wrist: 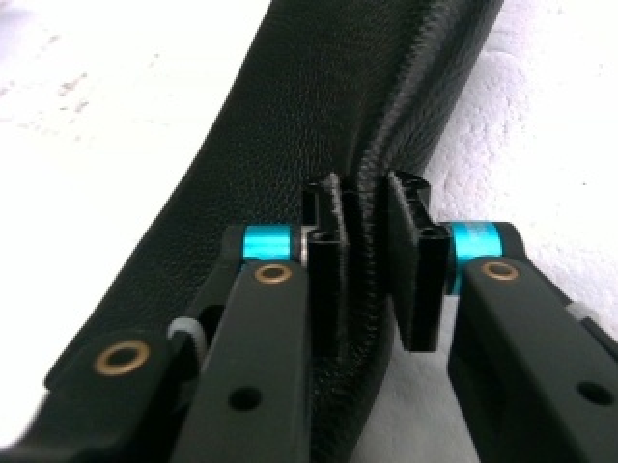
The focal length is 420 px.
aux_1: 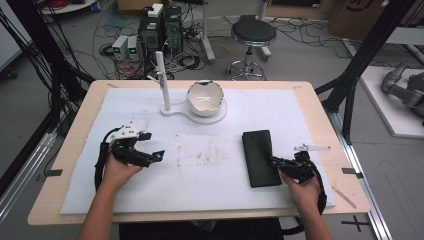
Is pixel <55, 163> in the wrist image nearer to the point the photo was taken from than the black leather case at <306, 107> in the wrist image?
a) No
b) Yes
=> a)
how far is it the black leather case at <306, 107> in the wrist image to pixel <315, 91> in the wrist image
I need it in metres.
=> 0.006 m
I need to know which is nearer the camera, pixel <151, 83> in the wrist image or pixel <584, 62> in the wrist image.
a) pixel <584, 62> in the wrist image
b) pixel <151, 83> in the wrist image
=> a)
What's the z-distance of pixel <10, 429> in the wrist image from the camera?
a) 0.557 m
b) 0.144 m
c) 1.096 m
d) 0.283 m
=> b)
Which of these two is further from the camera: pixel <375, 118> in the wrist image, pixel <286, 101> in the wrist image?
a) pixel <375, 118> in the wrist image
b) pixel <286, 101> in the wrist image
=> b)
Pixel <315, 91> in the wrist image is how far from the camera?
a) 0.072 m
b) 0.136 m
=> b)
